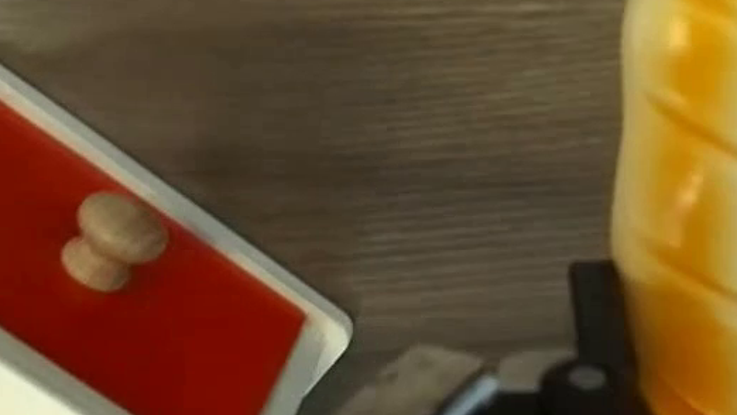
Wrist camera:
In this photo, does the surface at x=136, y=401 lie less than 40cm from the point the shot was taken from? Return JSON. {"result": true}
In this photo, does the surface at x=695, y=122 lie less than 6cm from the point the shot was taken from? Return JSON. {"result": false}
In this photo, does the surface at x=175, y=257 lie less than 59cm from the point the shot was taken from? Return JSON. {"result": true}
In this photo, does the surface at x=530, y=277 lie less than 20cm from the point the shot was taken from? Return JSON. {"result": false}
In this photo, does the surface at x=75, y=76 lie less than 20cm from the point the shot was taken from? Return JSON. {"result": false}
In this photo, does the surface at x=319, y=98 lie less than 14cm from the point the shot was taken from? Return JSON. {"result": false}
